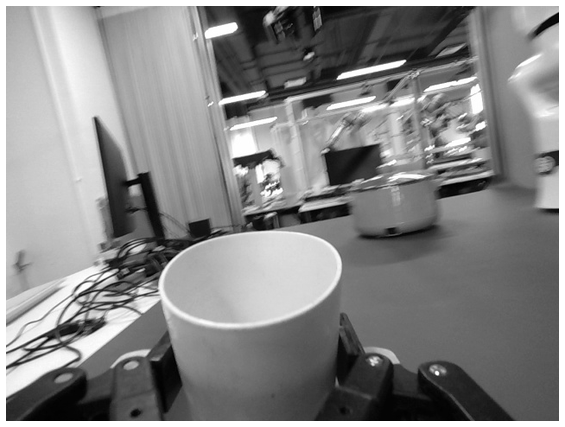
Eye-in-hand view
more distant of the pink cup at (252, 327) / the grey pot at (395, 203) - The grey pot
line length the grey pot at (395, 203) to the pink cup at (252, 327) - 82.3 cm
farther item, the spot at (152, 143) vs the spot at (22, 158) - The spot at (152, 143)
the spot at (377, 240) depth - 89.4 cm
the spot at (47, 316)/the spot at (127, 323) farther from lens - The spot at (47, 316)
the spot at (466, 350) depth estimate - 32.5 cm
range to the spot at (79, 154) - 223.2 cm
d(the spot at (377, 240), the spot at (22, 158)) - 249.0 cm
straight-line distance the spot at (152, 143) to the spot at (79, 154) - 61.6 cm
